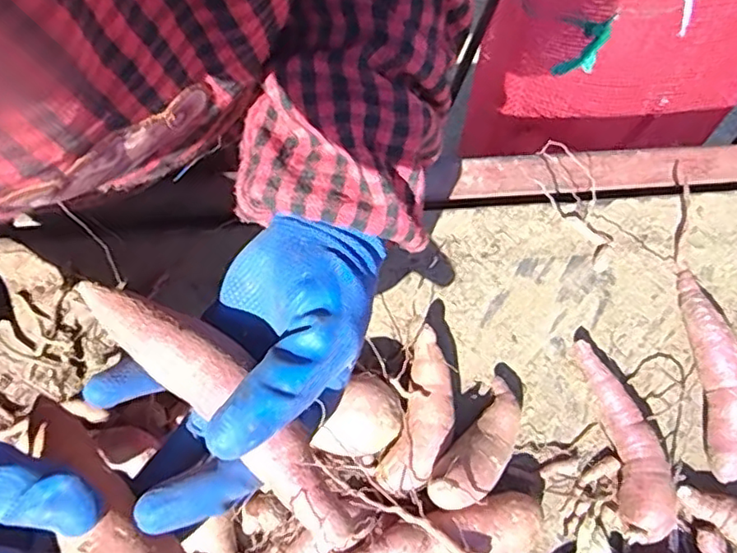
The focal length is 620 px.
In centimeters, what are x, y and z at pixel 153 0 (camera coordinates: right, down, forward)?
(-6.6, -8.5, 19.4)

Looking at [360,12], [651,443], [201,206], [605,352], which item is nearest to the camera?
[360,12]

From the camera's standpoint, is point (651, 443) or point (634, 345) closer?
point (651, 443)

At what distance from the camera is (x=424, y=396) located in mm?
397

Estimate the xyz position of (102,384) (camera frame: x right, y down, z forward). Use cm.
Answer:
(-12.1, 4.9, 28.7)

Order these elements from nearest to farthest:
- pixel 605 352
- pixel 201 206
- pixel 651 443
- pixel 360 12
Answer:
pixel 360 12, pixel 651 443, pixel 605 352, pixel 201 206

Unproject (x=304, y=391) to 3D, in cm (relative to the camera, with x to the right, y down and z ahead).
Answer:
(-2.4, 4.4, 23.9)

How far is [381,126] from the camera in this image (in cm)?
27.3

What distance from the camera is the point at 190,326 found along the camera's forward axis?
283 mm

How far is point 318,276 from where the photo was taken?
266 millimetres

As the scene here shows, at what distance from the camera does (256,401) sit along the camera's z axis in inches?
9.08

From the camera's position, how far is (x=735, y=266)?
458mm

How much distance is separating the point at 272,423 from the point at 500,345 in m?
0.245

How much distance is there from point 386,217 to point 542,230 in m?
0.237

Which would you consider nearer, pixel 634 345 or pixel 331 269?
pixel 331 269

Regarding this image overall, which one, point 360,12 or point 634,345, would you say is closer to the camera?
point 360,12

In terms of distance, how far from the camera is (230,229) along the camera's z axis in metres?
0.471

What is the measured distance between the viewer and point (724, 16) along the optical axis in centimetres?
58.5

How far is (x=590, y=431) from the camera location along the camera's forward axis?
420mm

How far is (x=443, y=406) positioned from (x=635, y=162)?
28.8 cm

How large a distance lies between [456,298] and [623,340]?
125 millimetres

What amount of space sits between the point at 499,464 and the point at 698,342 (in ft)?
0.560

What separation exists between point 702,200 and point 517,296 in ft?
0.577
